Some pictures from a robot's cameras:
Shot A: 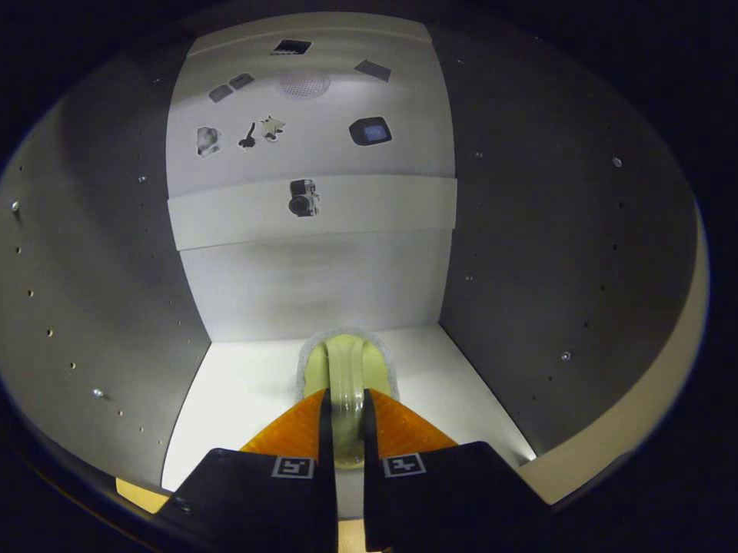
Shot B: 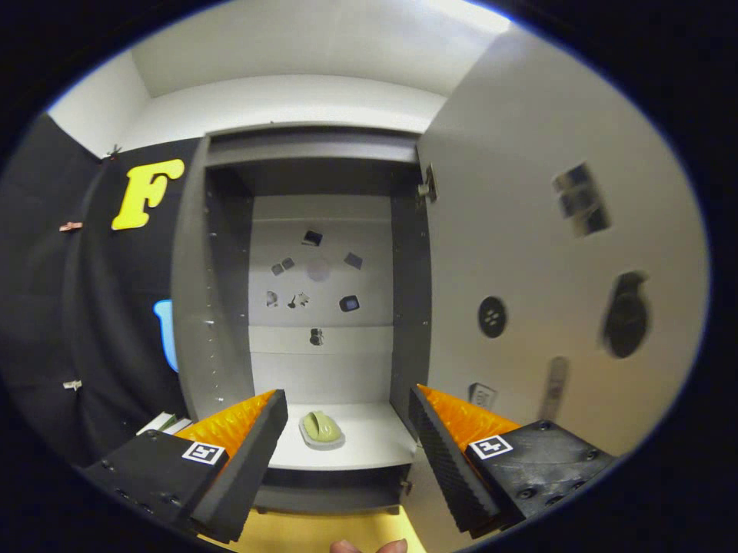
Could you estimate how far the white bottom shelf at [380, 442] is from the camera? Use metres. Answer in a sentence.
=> It's 0.399 m away.
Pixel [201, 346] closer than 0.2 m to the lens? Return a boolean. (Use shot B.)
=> false
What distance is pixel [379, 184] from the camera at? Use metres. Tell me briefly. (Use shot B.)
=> Looks like 0.511 m.
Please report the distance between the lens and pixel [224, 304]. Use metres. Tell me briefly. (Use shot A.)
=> Close to 0.293 m.
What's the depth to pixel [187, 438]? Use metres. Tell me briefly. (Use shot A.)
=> Roughly 0.152 m from the viewpoint.
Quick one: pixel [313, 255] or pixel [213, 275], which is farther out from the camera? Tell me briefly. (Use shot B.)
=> Pixel [313, 255], by depth.
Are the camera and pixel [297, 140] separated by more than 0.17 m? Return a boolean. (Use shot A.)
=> true
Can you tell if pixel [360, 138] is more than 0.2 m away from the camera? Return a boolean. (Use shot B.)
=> true
